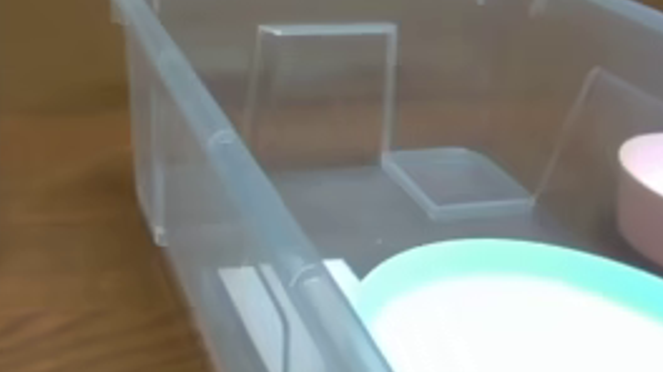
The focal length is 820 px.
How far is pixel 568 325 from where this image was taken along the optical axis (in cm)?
40.0

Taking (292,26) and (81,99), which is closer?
(292,26)

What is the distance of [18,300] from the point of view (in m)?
0.383

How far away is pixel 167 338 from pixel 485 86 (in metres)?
0.288

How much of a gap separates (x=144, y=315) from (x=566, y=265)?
0.673 ft

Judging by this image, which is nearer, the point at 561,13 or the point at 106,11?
the point at 561,13

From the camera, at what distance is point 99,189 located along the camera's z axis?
491mm

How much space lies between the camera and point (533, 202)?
0.530 m

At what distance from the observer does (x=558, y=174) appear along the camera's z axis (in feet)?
1.688

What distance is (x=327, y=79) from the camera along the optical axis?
1.706 ft

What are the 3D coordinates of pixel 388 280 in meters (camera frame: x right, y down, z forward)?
(0.024, 0.044, 0.391)

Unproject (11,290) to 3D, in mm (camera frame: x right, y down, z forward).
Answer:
(-160, 53, 388)

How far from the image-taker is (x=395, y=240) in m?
0.476

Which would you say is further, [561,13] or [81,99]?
[81,99]

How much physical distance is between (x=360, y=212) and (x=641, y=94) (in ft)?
0.520

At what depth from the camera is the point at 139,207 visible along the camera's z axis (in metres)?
0.478

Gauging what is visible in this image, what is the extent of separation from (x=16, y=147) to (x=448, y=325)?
12.21 inches

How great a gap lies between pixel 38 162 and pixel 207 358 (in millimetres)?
218

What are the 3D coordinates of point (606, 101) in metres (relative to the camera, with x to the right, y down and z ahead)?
(0.143, -0.045, 0.474)

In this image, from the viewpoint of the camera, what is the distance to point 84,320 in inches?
14.85
